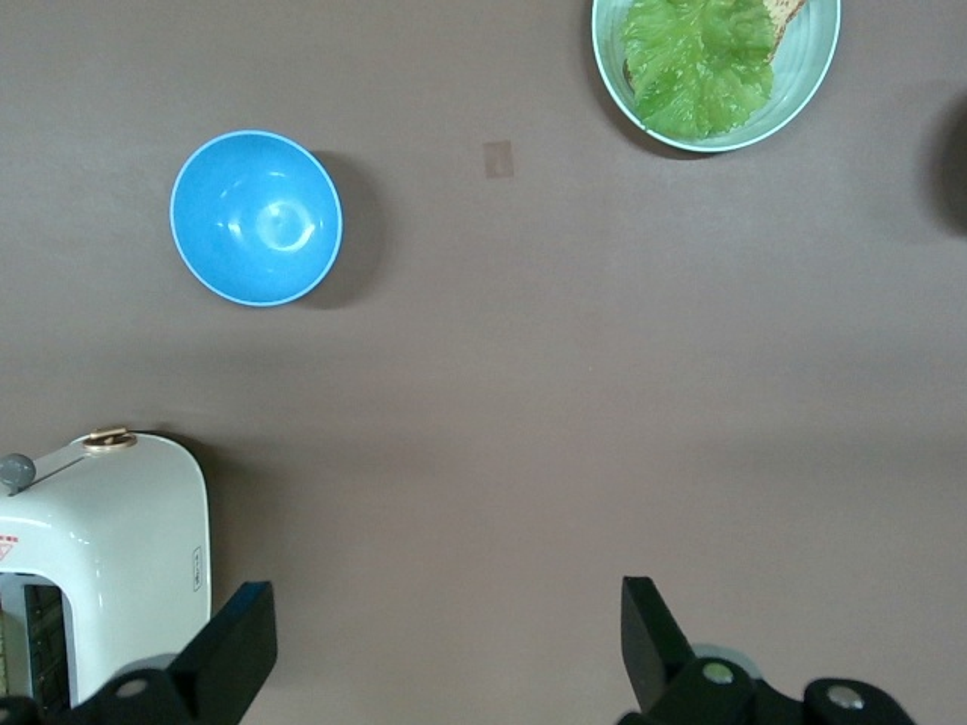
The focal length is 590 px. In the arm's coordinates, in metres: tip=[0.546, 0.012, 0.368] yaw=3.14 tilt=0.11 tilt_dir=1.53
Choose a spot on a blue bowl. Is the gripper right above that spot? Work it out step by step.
Blue bowl: pixel (257, 212)
Where the gripper would land: (478, 355)
Gap right in the picture: about -0.185 m
Gap up in the picture: about 0.130 m
Picture right, in the arm's axes = (cos(yaw), sin(yaw)) = (cos(3.14), sin(3.14)) = (-1.000, 0.002)
Picture up, in the arm's axes = (-sin(yaw), cos(yaw)) = (-0.002, -1.000)
Move = gap right * picture right + gap up * picture up = -0.185 * (-1.000, 0.002) + 0.130 * (-0.002, -1.000) = (0.185, -0.130) m
New position = tip + move = (0.546, 0.012) + (0.185, -0.130) = (0.731, -0.118) m
Distance to move = sqrt(0.185^2 + (-0.130)^2) = 0.226 m
Lined up (within 0.02 m)? 0.226 >= 0.02, so no
